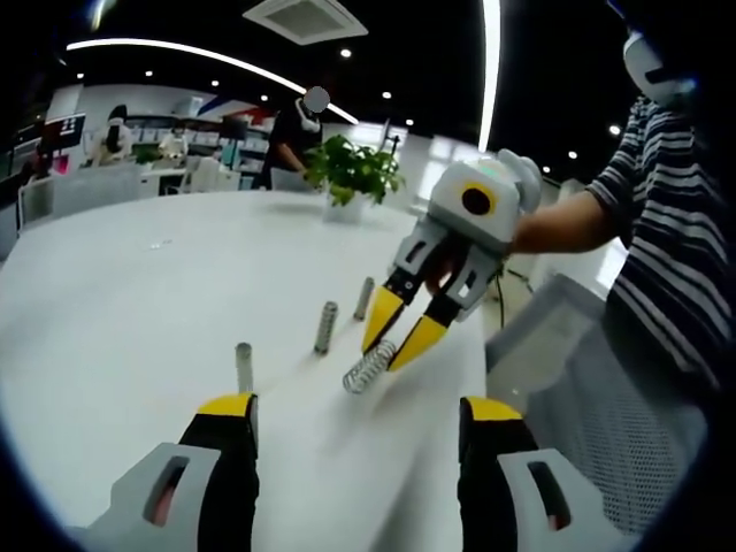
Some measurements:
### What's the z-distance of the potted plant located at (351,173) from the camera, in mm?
~824 millimetres.

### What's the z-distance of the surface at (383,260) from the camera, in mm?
~585 millimetres.

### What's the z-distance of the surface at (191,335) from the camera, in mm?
~200 millimetres.

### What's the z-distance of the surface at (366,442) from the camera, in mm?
~160 millimetres.

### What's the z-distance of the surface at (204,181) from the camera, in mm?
~2048 millimetres.

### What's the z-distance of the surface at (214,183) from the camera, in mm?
~2189 millimetres.

